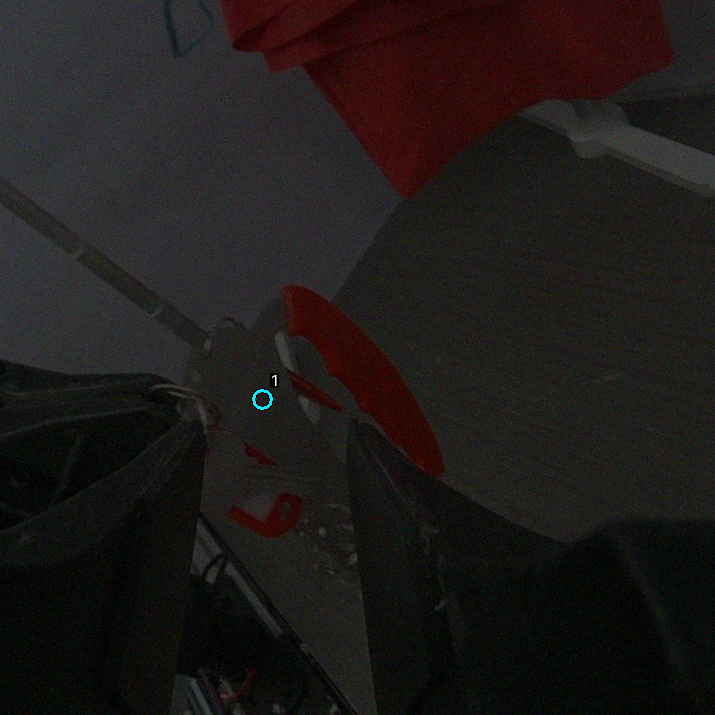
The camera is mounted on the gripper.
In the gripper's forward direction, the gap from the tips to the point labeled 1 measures 3 cm.
